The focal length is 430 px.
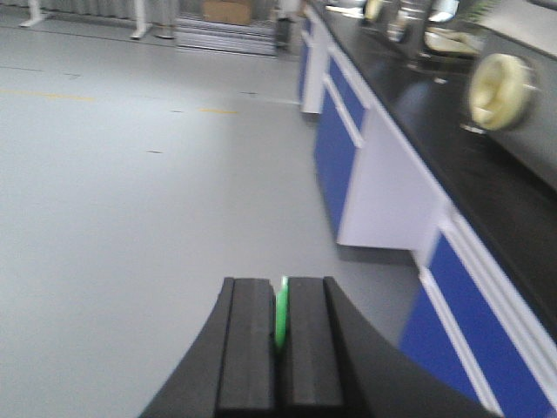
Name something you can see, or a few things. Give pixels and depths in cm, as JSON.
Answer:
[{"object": "green spoon", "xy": [281, 315], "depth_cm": 10.5}]

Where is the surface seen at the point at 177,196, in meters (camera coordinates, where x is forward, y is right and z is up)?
(2.005, -0.469, -0.004)

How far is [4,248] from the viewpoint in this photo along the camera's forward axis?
5.195 ft

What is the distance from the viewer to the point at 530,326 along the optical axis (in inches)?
22.28

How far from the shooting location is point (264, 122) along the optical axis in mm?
2871

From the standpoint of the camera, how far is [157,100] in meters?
2.974

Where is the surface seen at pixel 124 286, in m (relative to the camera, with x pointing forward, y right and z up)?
(1.490, -0.530, -0.315)

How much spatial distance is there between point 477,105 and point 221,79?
2824 millimetres

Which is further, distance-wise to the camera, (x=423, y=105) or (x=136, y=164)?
(x=136, y=164)

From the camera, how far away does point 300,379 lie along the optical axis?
83 mm

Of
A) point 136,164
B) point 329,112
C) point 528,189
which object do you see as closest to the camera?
point 528,189

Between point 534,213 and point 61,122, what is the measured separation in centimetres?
249.5

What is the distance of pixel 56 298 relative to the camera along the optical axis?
141.6cm

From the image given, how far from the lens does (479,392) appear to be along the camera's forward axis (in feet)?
2.272

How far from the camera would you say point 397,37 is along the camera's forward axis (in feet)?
5.268

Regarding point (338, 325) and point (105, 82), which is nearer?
point (338, 325)

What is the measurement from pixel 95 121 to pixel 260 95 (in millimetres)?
1248

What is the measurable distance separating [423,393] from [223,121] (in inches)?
110.63
